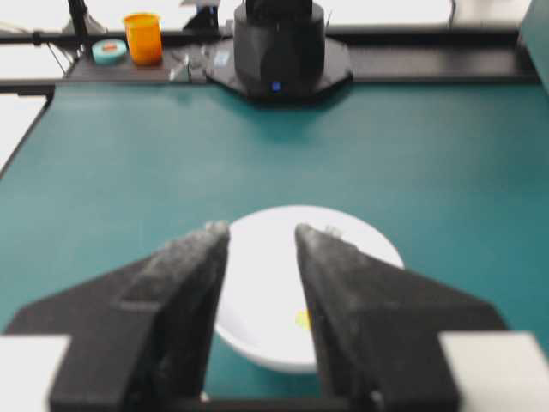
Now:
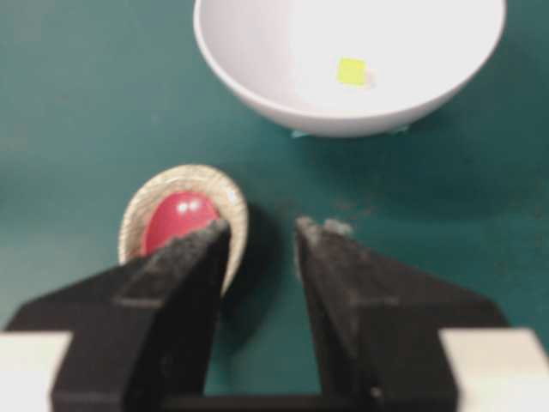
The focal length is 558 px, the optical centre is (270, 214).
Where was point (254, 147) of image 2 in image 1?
[224, 373]
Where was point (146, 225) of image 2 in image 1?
out of view
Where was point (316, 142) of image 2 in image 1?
[272, 374]
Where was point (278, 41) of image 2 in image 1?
[249, 293]
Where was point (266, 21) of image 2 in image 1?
[241, 278]
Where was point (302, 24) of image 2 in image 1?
[268, 280]
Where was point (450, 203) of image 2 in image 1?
out of view
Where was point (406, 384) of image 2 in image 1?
on the gripper
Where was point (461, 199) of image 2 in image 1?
out of view
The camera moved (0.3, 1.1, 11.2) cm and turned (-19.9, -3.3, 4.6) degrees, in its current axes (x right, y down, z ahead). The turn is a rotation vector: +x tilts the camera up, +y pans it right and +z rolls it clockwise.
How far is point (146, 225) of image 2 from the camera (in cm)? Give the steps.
Same point in image 1: out of view, so can't triangulate
Depth by eye ≈ 27.5 cm
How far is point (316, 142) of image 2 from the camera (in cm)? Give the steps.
Same point in image 1: (272, 374)
Lens distortion: small
Corrected for the turn = (272, 374) rotated by (19.9, 3.3, -4.6) degrees = (309, 174)
Shift in y = 174 - 142 = 32 px
Pixels from centre = 174 - 214 = -40 px
Depth = (focal length * move down - pixels from centre * move ahead) / shift = (558 * 1.1 - (-40) * 11.2) / 32 = (613.8 - (-448)) / 32 = 1061.8 / 32 = 33.2 cm
